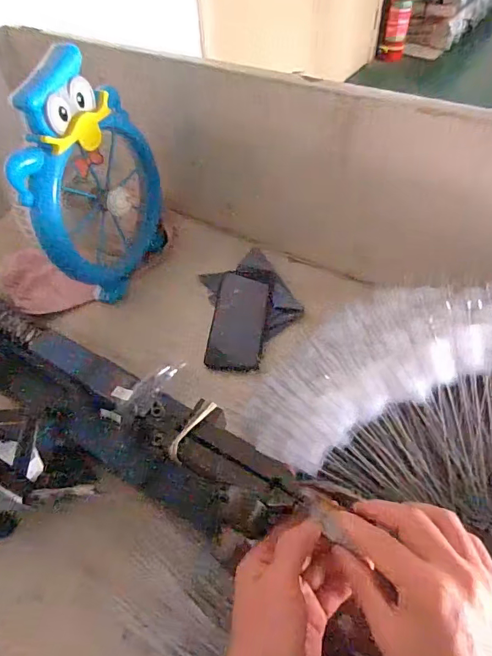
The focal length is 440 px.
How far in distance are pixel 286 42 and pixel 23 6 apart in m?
1.314

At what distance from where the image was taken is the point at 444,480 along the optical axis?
429 millimetres

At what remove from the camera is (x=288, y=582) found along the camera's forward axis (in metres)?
0.290

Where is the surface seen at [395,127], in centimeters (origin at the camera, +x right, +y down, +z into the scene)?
(16.9, -22.7, 49.6)

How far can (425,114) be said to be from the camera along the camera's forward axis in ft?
1.511

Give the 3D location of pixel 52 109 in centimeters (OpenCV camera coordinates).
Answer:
(-21.9, -24.6, 48.5)

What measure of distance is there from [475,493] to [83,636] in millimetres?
412

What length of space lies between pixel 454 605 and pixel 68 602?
395mm

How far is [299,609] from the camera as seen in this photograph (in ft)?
0.943

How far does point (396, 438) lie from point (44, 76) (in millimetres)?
538

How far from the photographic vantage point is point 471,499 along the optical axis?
43.0 centimetres

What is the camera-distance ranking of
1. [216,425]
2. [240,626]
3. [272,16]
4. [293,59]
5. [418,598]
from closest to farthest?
[418,598] < [240,626] < [216,425] < [272,16] < [293,59]

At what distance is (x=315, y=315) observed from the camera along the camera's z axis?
22.79 inches

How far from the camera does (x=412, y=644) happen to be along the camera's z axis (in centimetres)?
25.4

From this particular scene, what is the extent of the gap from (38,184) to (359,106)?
0.386 m

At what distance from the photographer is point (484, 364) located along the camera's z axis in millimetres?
389

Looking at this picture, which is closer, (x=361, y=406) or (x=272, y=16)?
(x=361, y=406)

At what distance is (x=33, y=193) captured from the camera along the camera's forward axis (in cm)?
51.7

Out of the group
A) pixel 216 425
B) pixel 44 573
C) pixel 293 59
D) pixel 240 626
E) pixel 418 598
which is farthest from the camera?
pixel 293 59

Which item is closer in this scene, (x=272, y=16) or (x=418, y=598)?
(x=418, y=598)

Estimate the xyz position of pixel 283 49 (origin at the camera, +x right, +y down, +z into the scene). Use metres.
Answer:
(0.168, -1.265, 1.980)

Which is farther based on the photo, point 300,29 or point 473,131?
point 300,29

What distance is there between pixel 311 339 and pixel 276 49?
6.296ft
